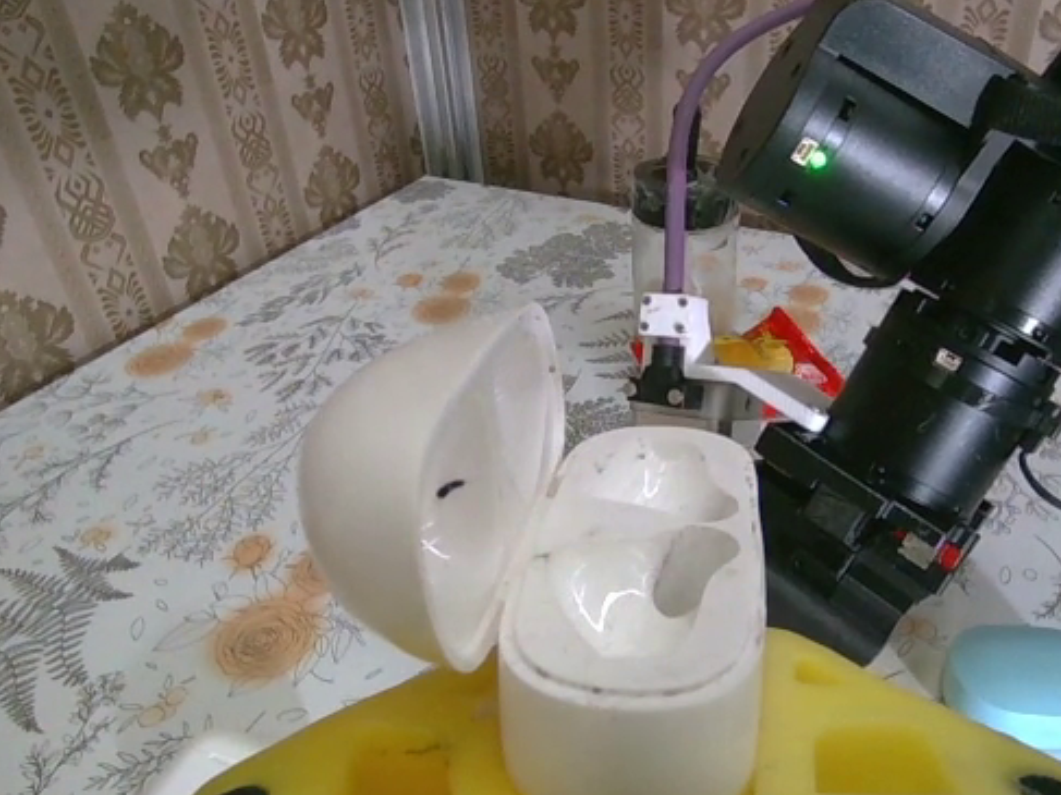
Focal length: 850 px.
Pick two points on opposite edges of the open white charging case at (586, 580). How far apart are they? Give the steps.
Physical size ≈ 4.4 cm
Edges: (400, 349), (748, 781)
Apparent size = √((748 − 400)² + (781 − 349)²) = 555 px
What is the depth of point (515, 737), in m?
0.061
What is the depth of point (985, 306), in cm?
24.2
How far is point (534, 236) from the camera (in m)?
0.689
